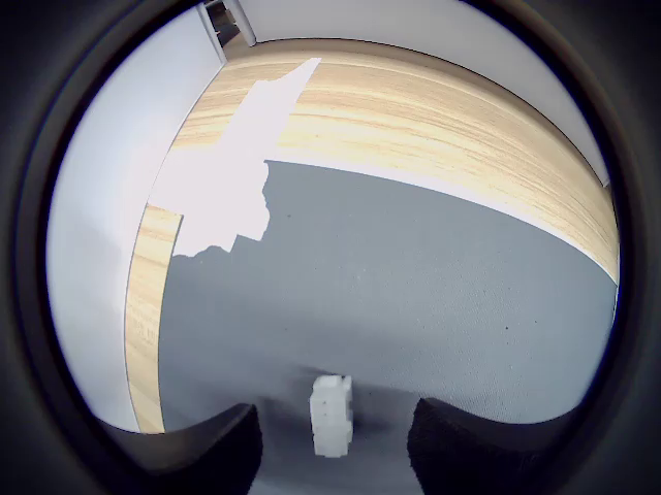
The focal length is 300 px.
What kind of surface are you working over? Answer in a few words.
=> A grey mat on a wood-grain table
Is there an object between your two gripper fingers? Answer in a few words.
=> Yes, there is.
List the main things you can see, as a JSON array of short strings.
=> ["small white block-shaped part", "grey mat", "wood-grain tabletop", "two dark gripper fingers", "irregular white area at upper left"]
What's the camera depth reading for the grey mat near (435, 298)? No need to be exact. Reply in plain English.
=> Maybe 10 cm.
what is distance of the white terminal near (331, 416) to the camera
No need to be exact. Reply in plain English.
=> Close to 7 cm.
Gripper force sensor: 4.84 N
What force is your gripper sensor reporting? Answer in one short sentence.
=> My gripper force sensor reads 4.84 N.
